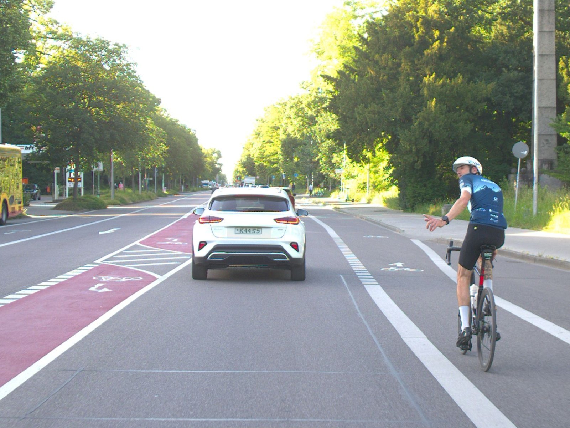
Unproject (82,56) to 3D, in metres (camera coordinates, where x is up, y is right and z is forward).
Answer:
(10.00, -12.97, 78.03)

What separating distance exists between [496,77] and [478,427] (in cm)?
5677

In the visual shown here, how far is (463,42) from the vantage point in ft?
207

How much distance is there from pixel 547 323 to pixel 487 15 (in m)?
51.5

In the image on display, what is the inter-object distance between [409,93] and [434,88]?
139 cm

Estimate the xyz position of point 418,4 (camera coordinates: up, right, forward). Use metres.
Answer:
(11.12, 7.17, 65.43)

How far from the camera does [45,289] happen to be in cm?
1761

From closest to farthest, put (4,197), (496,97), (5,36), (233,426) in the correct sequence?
(233,426) → (4,197) → (5,36) → (496,97)

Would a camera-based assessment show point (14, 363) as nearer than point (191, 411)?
No

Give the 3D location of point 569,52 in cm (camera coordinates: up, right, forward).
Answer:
(799, 1421, 6109)

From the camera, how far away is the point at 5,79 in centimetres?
5503

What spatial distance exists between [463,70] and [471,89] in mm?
3030

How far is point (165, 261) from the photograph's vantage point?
24357mm

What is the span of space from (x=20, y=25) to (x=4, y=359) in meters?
45.7

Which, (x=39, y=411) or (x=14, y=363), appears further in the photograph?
(x=14, y=363)

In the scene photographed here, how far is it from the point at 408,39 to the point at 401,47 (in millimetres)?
572

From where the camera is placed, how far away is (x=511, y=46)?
64.5 metres

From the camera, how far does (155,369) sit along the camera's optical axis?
10.2 m

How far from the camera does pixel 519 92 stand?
62.1m

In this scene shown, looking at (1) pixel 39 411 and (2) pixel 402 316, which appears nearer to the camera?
(1) pixel 39 411

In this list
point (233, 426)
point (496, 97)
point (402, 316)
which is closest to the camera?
point (233, 426)

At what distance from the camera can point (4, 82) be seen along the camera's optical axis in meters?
54.7

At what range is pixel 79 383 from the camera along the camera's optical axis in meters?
9.44
